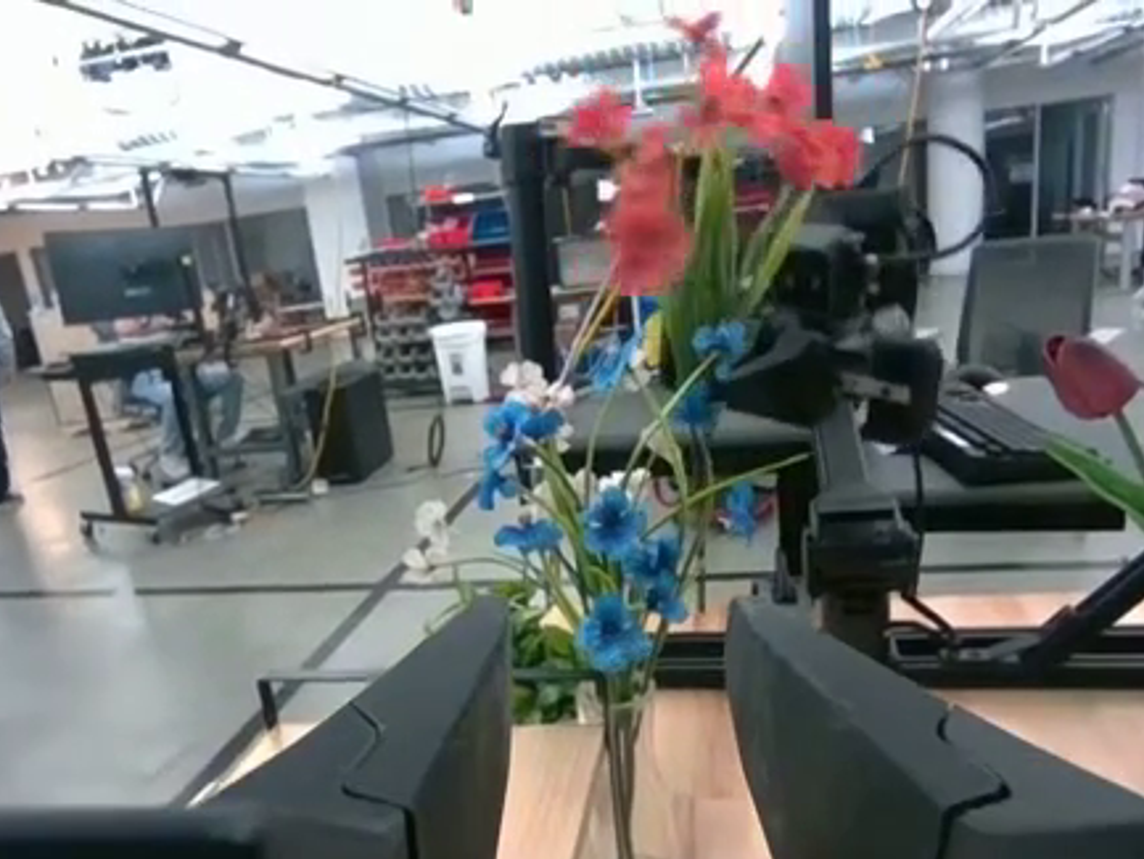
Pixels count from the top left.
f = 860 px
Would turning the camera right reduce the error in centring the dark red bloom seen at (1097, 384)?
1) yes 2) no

1) yes

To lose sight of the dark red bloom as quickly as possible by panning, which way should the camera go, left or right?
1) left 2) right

1) left

